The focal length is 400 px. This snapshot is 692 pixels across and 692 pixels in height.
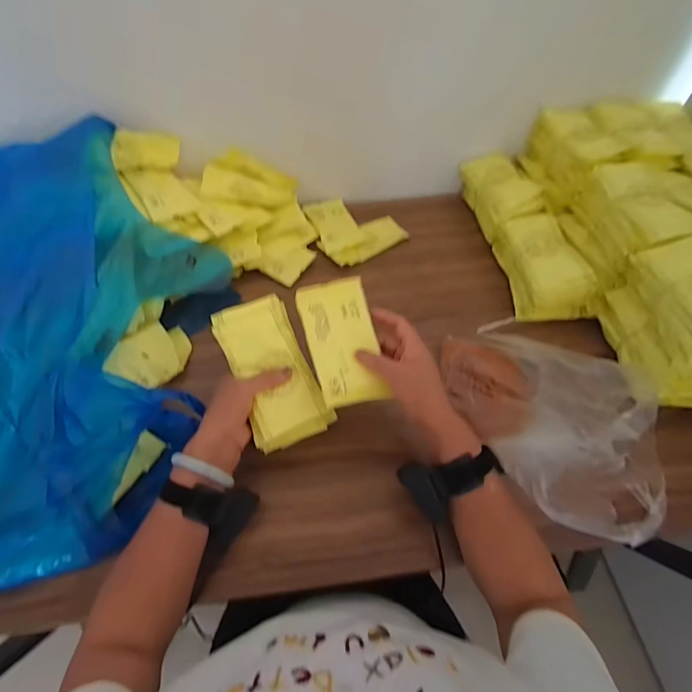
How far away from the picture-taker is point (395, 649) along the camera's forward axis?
0.33m

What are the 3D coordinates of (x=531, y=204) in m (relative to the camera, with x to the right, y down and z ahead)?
(0.328, -0.250, 0.700)

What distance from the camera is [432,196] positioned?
874mm

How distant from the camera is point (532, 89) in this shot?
81.8cm

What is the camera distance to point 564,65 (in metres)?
0.80

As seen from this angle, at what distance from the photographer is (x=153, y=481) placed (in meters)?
0.52

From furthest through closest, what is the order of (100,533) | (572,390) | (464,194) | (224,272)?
(464,194), (224,272), (572,390), (100,533)

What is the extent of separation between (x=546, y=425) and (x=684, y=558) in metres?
0.43

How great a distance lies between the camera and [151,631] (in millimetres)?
372

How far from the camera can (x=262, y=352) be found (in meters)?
0.49

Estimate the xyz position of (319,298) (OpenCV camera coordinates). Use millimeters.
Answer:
(-33, -59, 494)

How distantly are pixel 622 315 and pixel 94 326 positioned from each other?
0.75 metres

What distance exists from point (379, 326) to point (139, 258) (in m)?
0.39

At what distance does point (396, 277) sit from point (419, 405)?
356 millimetres

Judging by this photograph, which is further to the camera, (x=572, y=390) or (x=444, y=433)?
(x=572, y=390)

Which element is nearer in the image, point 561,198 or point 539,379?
point 539,379

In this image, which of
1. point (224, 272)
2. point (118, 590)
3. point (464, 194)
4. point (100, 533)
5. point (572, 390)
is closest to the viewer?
point (118, 590)

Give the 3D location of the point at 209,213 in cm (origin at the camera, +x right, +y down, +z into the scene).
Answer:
(-23.7, -23.0, 69.0)

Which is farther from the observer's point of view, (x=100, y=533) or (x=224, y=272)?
(x=224, y=272)

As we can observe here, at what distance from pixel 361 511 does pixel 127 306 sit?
0.44 metres

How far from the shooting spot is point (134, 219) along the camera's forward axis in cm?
60.7

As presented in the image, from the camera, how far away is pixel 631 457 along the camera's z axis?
51.8cm

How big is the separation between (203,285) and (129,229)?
0.14 meters
